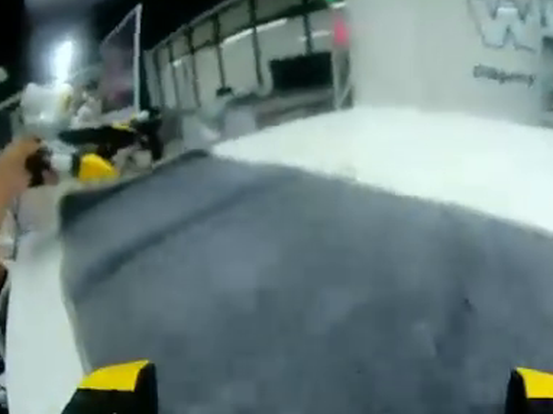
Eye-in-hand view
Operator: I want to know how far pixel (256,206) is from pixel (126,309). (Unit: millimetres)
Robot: Best guess: 179 millimetres.
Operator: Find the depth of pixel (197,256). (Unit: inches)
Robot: 10 inches or so.
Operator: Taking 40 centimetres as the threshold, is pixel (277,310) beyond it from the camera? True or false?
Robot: false
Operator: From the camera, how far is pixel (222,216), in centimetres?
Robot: Roughly 33 centimetres.
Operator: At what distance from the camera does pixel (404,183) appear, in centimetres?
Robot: It's about 36 centimetres away.
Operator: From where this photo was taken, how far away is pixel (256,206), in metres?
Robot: That's 0.34 metres.
